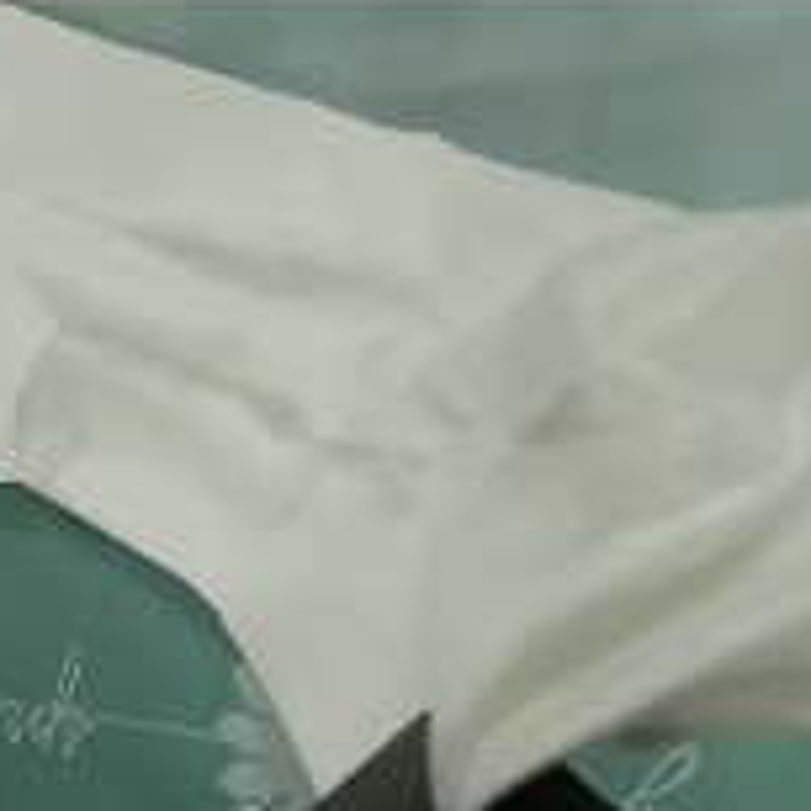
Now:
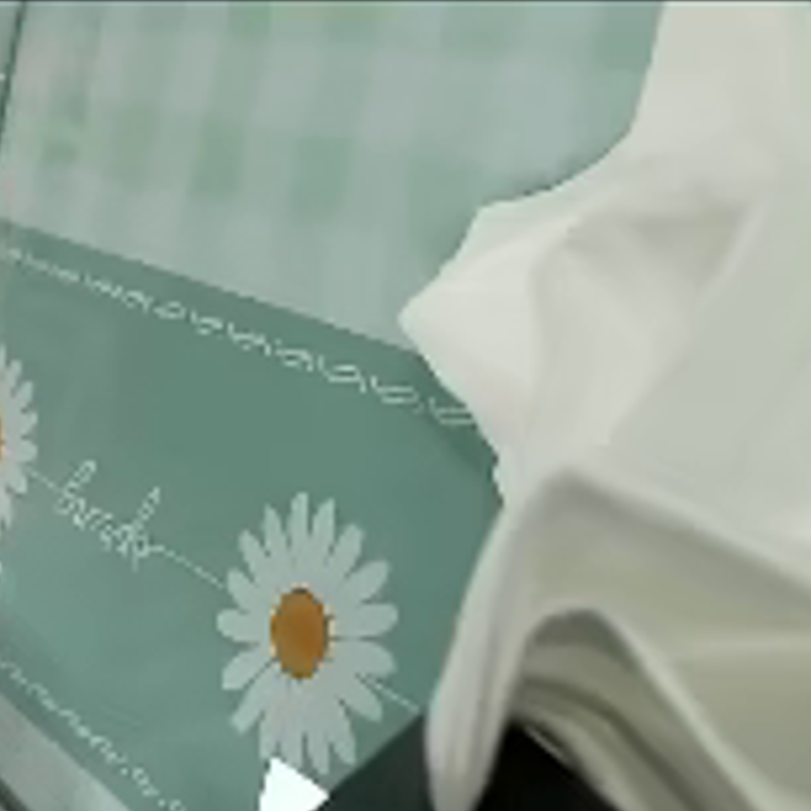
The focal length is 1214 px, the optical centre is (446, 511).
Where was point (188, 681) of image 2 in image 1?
out of view
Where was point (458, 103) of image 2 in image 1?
out of view
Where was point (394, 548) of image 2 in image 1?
out of view
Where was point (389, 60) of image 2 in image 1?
out of view
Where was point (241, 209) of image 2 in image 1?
out of view
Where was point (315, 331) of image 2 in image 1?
out of view
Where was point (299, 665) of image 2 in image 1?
out of view
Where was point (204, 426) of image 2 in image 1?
out of view
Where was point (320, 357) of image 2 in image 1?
out of view
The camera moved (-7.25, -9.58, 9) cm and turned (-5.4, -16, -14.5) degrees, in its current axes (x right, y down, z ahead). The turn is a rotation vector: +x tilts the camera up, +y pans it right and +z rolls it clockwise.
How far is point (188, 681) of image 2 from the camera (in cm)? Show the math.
In image 1: out of view, so can't triangulate
Estimated depth ≈ 61.2 cm
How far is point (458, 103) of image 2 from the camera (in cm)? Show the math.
In image 1: out of view, so can't triangulate
Estimated depth ≈ 49.8 cm
